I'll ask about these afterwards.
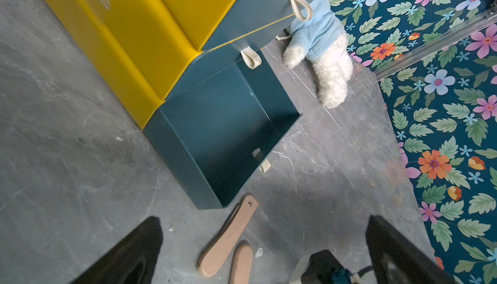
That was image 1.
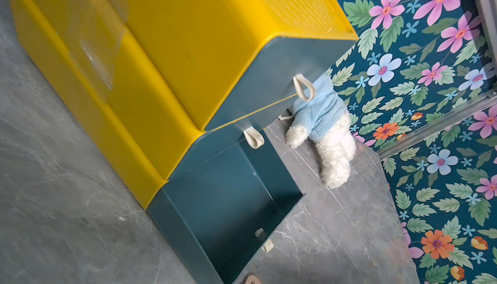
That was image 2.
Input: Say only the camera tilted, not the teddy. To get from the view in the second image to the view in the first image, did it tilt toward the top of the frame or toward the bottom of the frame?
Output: Toward the bottom of the frame
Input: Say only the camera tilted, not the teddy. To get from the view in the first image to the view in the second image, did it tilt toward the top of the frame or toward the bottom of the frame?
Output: Toward the top of the frame
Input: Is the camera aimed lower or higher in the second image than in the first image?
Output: Higher
